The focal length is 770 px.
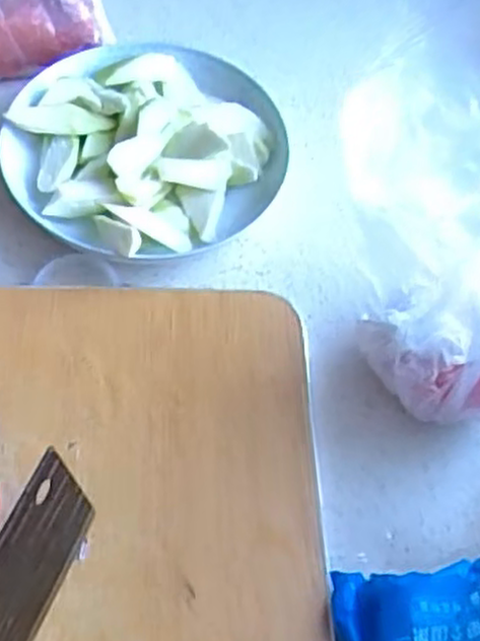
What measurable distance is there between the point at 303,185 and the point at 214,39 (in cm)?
16.1

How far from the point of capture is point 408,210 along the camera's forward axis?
15.52 inches

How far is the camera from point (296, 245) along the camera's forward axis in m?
0.53

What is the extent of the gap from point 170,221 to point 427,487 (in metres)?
0.23

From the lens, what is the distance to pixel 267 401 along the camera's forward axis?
46.0cm

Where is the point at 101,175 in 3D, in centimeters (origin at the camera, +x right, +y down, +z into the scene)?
(-9.4, -9.9, 51.9)

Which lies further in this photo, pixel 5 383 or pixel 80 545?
pixel 5 383

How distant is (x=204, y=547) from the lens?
408 millimetres

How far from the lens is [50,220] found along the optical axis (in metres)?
0.49

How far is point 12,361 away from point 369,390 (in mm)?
217

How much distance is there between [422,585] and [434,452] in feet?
0.33

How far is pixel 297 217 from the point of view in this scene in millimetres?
545

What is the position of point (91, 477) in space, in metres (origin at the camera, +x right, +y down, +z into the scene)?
(-0.081, 0.085, 0.425)

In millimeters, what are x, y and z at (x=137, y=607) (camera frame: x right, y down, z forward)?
(-51, 141, 391)

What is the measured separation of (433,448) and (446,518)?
4.2 centimetres

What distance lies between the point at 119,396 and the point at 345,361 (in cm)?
14.5

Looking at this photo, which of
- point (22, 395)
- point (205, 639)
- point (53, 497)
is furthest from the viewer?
point (22, 395)

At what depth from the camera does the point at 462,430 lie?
0.48 metres

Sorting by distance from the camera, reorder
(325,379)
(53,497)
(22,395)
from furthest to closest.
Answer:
(325,379)
(22,395)
(53,497)

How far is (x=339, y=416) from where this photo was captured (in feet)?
1.57

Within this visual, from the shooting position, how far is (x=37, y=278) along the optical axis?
0.49 m
